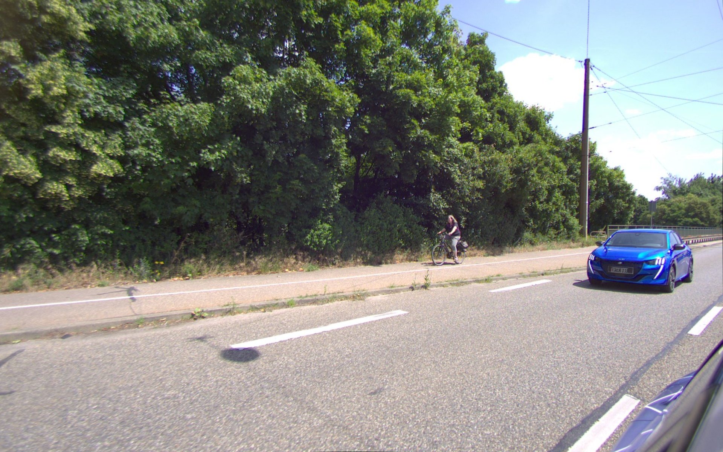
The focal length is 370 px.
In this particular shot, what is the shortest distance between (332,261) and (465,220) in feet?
24.8

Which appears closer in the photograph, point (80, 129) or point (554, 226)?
point (80, 129)

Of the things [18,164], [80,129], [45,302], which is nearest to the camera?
[45,302]

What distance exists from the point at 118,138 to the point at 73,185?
4.51 feet

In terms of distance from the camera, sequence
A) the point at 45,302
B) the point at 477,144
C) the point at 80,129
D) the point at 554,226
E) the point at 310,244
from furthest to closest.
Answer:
the point at 554,226
the point at 477,144
the point at 310,244
the point at 80,129
the point at 45,302

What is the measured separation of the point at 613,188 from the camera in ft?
113

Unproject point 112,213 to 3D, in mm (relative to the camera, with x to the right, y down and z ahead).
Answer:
(-5825, -188, 8901)

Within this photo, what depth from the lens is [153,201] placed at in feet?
30.3

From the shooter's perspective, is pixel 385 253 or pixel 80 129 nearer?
pixel 80 129

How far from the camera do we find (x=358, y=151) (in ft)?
52.3

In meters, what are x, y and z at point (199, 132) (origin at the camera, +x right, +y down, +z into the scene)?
(-3.74, -2.04, 8.93)

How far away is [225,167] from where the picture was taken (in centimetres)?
948

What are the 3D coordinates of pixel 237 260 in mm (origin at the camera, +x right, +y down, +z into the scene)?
(-3315, 1048, 10407)

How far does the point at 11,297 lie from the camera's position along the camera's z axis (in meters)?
6.72

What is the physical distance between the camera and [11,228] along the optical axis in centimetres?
781

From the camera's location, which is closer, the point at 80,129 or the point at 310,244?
the point at 80,129

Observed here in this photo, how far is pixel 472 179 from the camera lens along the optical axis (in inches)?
622

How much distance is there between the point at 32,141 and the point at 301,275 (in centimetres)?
658

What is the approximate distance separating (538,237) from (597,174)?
13.5m

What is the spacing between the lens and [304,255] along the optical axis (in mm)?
11450

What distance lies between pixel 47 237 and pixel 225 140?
434 centimetres

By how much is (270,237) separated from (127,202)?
3824 mm

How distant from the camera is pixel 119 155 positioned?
896cm
